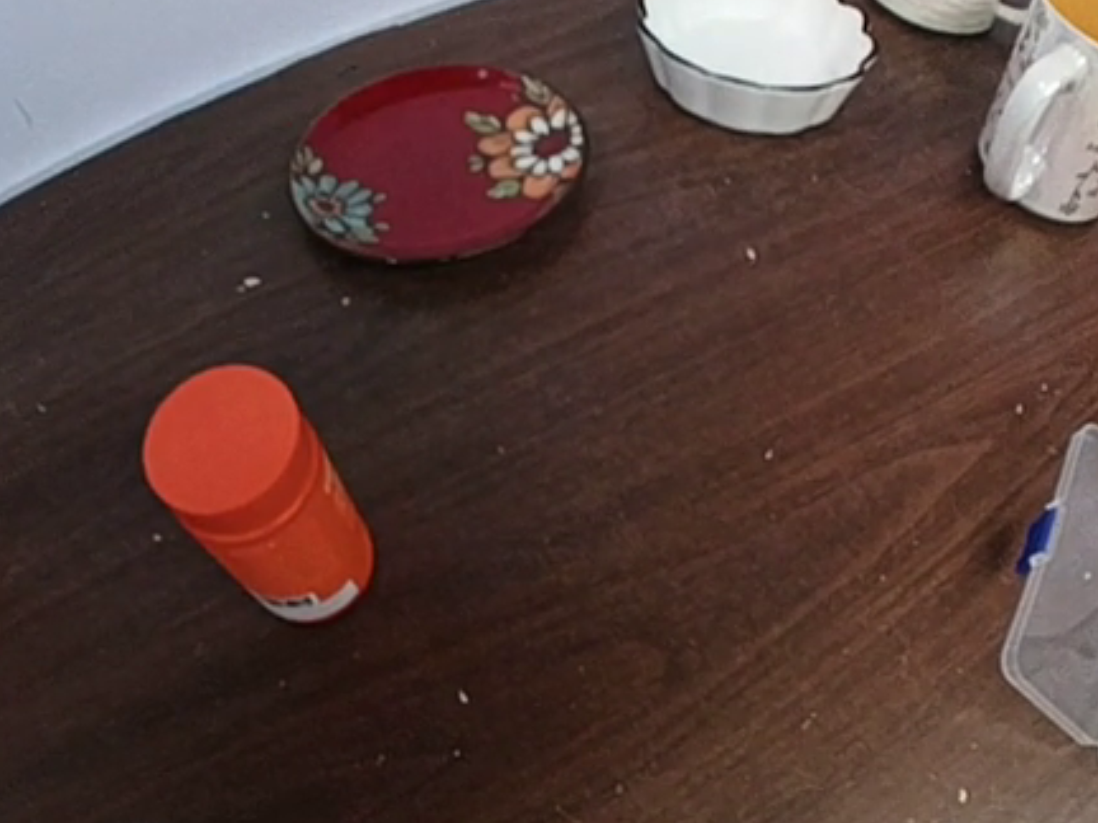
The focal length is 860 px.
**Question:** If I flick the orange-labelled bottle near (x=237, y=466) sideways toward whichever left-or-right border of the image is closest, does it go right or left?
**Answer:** Left

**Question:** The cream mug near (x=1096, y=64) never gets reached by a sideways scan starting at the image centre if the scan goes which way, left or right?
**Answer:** Left

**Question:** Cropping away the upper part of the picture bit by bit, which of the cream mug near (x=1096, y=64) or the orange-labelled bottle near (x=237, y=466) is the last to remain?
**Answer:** The orange-labelled bottle

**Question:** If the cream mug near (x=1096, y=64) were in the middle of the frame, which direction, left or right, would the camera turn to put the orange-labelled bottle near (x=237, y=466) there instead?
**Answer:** Left

